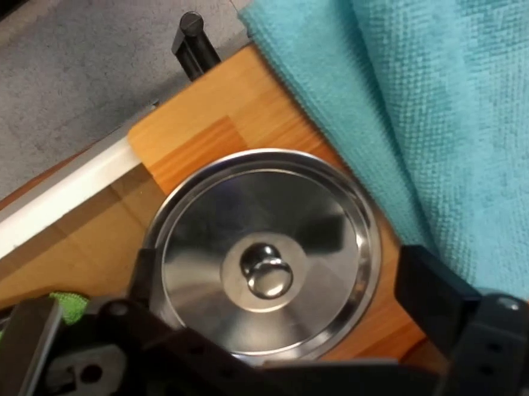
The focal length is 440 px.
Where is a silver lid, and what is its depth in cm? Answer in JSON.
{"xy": [263, 235], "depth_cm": 17.5}
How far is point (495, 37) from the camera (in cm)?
14.8
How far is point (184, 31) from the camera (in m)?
0.290
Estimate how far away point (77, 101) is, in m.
0.701
